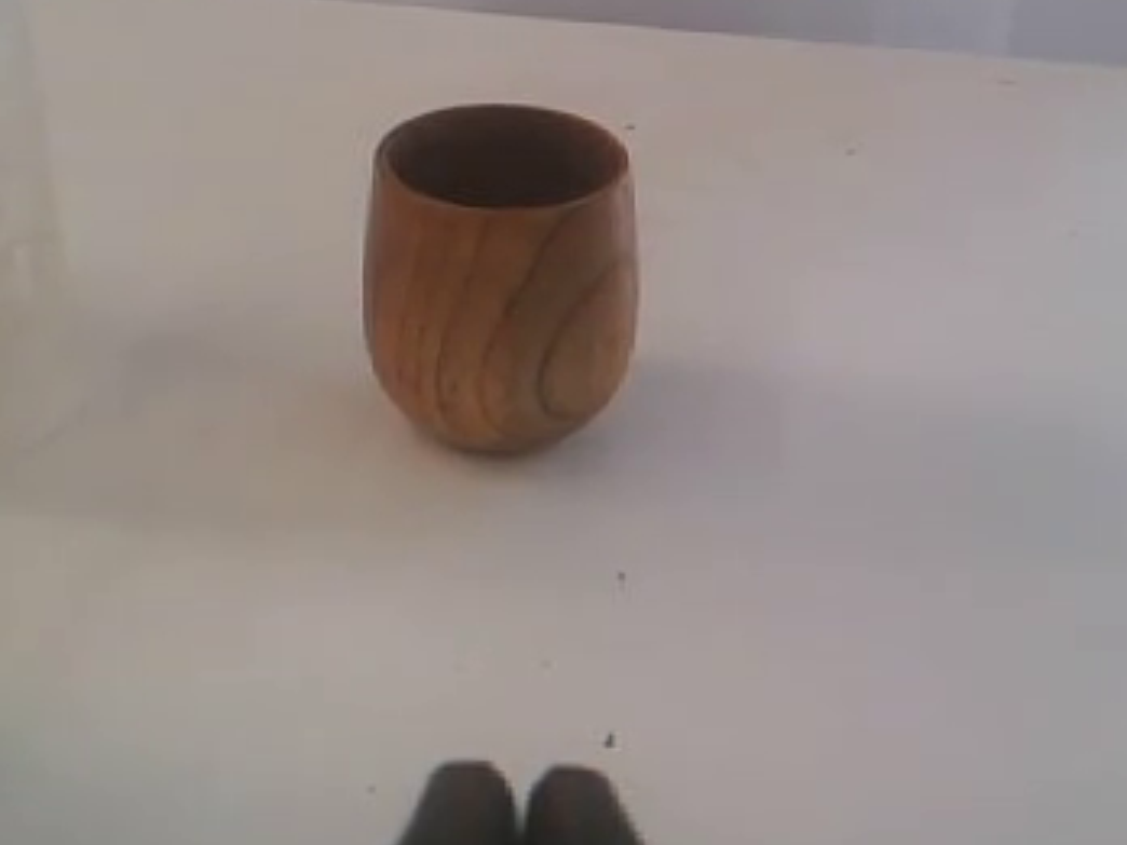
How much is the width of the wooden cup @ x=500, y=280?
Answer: About 2.9 in.
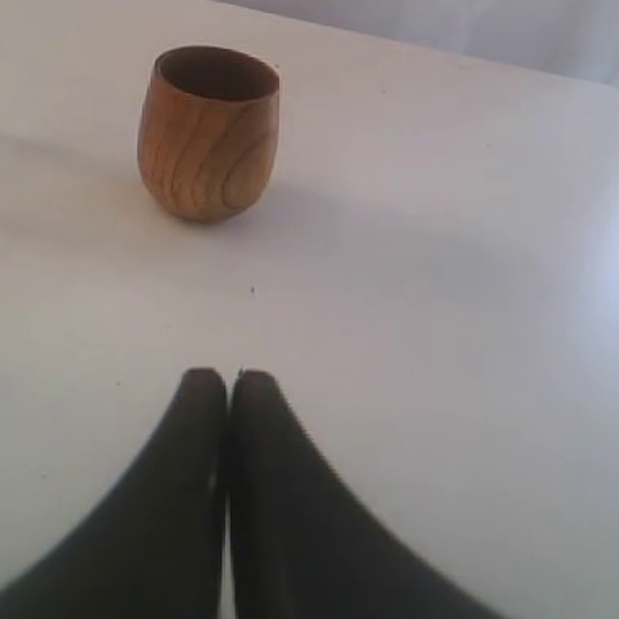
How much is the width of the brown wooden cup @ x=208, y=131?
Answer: About 2.8 in.
